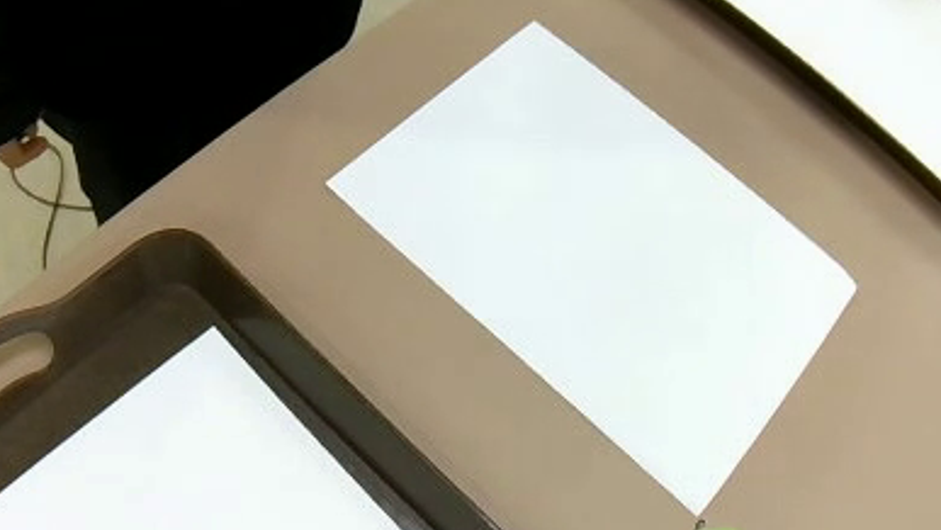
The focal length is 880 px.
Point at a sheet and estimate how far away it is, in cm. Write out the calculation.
Pixel: (657, 292)
Opposite edges: (438, 97), (781, 403)
Size in pixels = sqrt((781 - 438)**2 + (403 - 97)**2) = 460 px
Physical size ~ 29.7 cm
Distance from the camera = focal length * physical size / size in pixels = 880 * 29.7 / 460 = 56.8 cm
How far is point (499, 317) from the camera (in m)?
0.512
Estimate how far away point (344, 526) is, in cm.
44.6
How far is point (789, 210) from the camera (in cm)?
56.6
